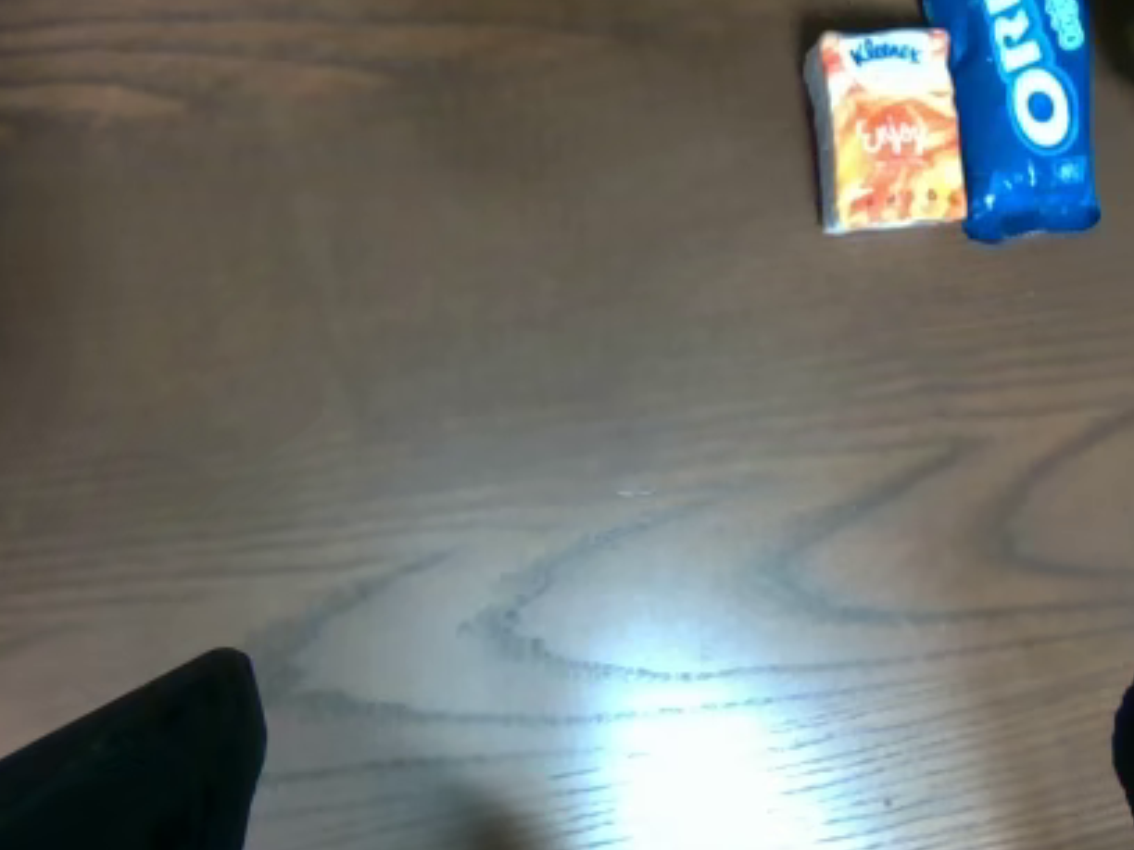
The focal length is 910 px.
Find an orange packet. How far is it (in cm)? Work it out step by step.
Location: (874, 73)
Edge pixels: (874, 35), (895, 225)
Apparent span = √((895 - 874)² + (225 - 35)²) = 191 px
Real span ≈ 7.2 cm
Distance = focal length · real span / apparent span = 910 · 7.2 / 191 = 34.3 cm
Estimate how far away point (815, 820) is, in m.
0.379
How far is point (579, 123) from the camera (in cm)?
35.3
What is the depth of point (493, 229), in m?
0.349
